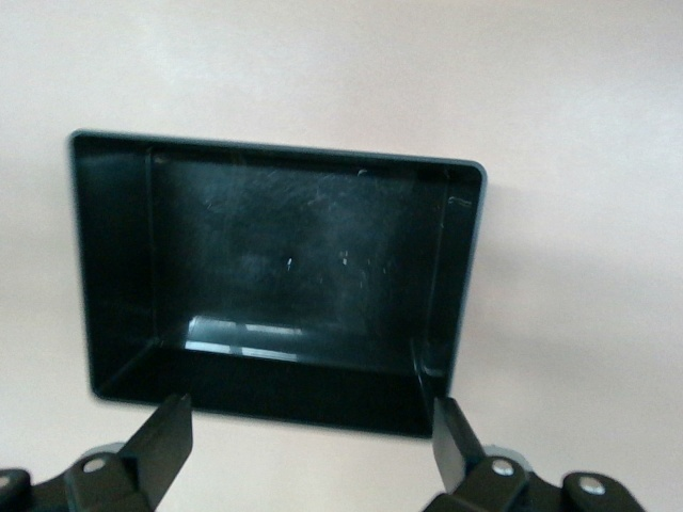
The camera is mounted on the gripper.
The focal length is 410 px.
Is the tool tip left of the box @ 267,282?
no
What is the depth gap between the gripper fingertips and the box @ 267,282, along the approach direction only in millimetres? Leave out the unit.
263
